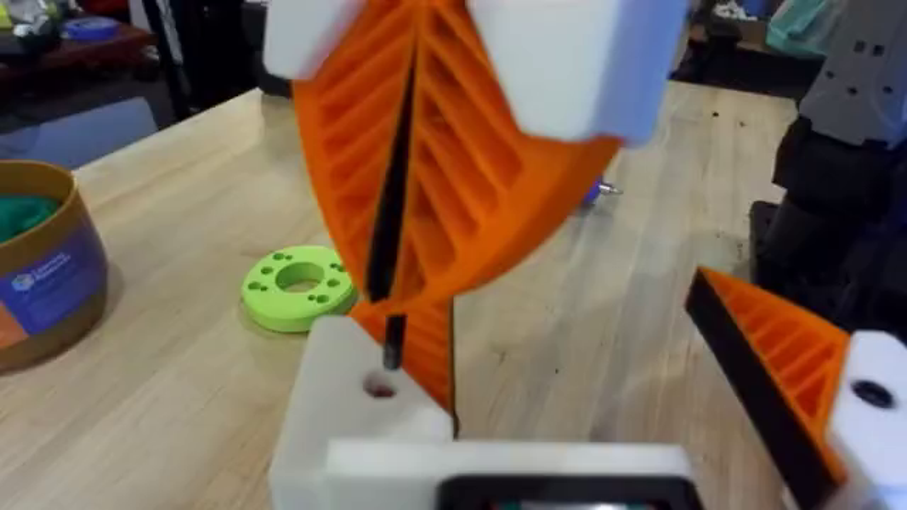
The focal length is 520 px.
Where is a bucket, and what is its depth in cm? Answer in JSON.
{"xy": [51, 257], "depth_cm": 33.3}
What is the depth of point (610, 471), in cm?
8.2
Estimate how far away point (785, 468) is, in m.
0.145
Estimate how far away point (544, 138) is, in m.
0.104
